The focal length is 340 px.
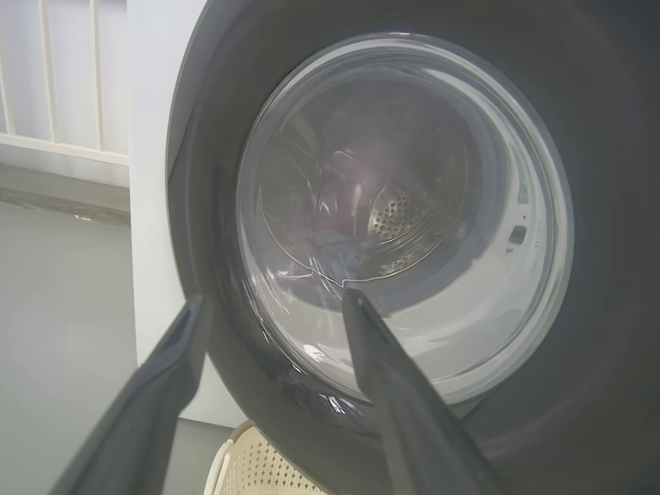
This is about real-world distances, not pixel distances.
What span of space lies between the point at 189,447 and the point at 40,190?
116.8 cm

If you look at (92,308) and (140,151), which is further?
(92,308)

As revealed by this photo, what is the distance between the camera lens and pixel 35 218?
3.640ft

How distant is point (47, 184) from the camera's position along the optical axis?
1.167 m

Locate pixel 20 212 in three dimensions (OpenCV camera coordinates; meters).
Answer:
(-1.172, -0.140, 1.124)

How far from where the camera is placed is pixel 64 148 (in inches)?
44.03

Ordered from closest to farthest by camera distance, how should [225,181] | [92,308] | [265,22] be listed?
[265,22] → [225,181] → [92,308]

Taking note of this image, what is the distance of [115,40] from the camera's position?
99.6cm

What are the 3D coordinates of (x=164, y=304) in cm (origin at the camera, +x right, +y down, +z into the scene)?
(-23.9, 8.4, 45.8)

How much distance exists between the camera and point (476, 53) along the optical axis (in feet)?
1.102

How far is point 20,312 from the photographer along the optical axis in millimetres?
702

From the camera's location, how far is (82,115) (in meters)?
1.080

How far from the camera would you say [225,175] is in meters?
0.375

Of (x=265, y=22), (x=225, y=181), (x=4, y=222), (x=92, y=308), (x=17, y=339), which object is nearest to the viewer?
(x=265, y=22)

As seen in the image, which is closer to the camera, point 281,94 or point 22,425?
point 281,94

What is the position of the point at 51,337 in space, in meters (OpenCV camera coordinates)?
(-0.622, 0.201, 0.663)

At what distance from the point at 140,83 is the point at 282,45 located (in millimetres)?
162

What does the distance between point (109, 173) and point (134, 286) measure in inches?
41.60

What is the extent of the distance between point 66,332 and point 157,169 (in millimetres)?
580

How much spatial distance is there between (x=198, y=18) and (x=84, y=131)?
1089 mm

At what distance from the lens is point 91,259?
0.971 metres

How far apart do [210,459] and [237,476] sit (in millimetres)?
92

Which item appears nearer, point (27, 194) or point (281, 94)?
point (281, 94)
